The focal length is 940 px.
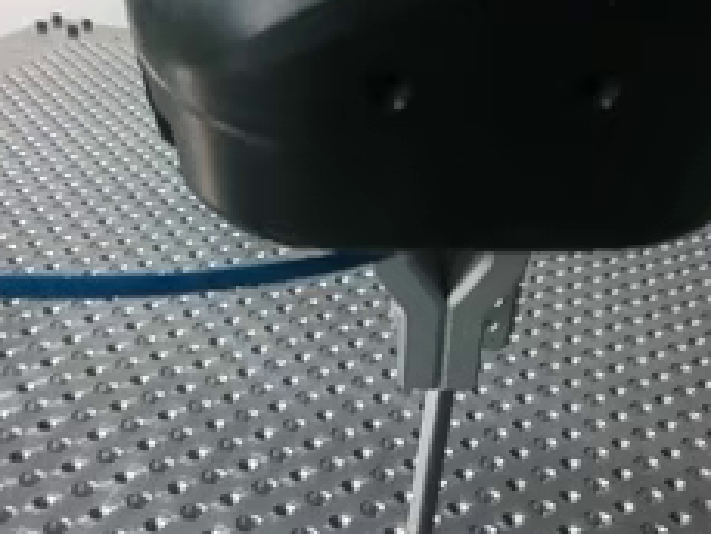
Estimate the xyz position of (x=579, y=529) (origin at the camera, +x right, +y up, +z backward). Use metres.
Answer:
(0.080, -0.094, -0.332)

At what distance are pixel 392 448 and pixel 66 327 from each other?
0.162 m

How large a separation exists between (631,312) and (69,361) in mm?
278

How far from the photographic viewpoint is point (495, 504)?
0.341m

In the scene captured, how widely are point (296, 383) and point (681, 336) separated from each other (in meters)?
0.198

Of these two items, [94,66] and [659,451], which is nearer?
[659,451]

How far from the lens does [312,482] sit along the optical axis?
0.344 meters

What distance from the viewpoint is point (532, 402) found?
1.323ft

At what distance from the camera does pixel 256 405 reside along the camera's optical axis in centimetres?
38.6

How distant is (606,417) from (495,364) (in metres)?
0.056

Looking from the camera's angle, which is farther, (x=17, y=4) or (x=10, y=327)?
(x=17, y=4)

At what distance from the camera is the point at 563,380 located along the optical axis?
1.382 feet

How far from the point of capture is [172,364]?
0.407m

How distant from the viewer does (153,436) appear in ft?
1.187

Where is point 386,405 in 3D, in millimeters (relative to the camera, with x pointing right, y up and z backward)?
(13, -58, -391)

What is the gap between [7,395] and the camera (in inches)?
14.87

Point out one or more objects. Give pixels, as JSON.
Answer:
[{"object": "cable", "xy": [10, 284]}, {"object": "forked clip", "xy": [454, 315]}]

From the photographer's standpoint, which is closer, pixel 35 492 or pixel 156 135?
pixel 35 492
